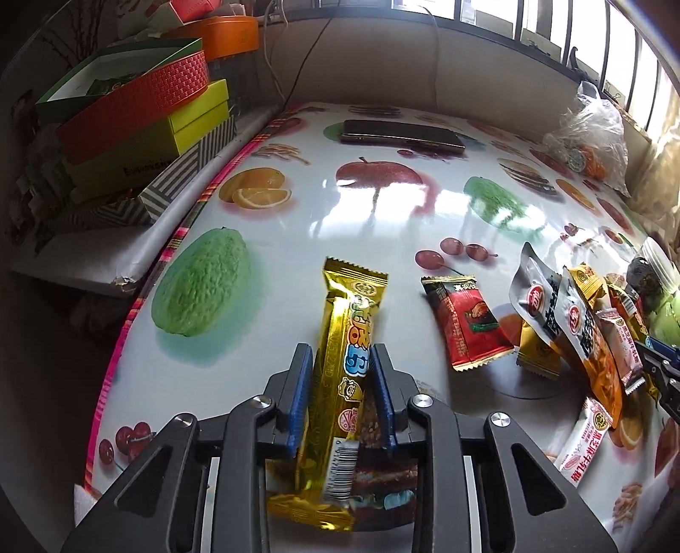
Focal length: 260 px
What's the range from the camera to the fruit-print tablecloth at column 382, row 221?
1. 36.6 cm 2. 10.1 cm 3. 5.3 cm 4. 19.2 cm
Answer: 4. 19.2 cm
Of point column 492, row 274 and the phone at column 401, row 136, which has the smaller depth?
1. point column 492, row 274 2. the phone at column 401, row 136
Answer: 1. point column 492, row 274
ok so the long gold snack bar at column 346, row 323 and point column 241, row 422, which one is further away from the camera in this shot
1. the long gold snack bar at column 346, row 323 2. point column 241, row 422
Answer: 1. the long gold snack bar at column 346, row 323
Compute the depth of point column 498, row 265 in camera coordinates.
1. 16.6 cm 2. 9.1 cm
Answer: 1. 16.6 cm
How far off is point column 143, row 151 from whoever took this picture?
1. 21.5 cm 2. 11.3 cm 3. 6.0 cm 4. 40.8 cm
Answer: 1. 21.5 cm
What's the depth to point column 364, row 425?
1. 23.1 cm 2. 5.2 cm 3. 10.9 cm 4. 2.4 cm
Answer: 3. 10.9 cm
